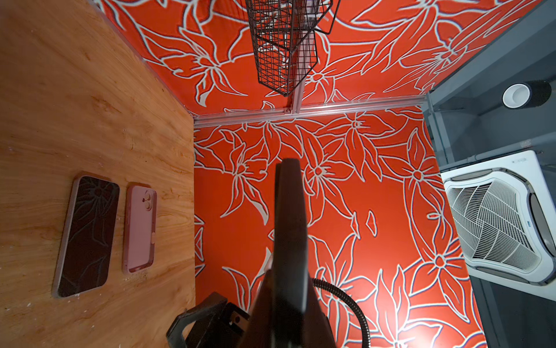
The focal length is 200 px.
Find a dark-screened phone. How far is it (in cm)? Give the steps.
Position in the image: (87, 235)
Endpoints: (63, 234), (111, 243)
Apparent size = √((111 − 63)² + (243 − 234)²) = 49 px
True size ≈ 6.6 cm
Distance from the camera = focal length × true size / apparent size = 200 × 6.6 / 49 = 26.9 cm
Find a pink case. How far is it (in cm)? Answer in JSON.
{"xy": [140, 229], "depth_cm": 38.3}
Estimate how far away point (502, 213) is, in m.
1.540
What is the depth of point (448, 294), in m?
0.675
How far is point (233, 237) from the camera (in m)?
0.711
